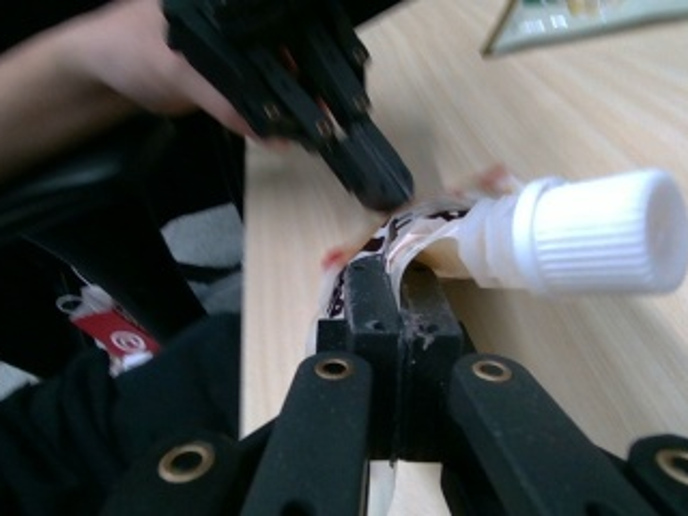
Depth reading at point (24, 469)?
23.7 centimetres.
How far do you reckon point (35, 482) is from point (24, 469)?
1.1 centimetres.
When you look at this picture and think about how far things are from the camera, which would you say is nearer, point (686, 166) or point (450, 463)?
Point (450, 463).
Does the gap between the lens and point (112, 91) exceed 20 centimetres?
Yep.
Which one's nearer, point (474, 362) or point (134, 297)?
Point (474, 362).
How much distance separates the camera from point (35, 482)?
23.3 centimetres.
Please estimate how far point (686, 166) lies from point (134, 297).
38.4 centimetres.
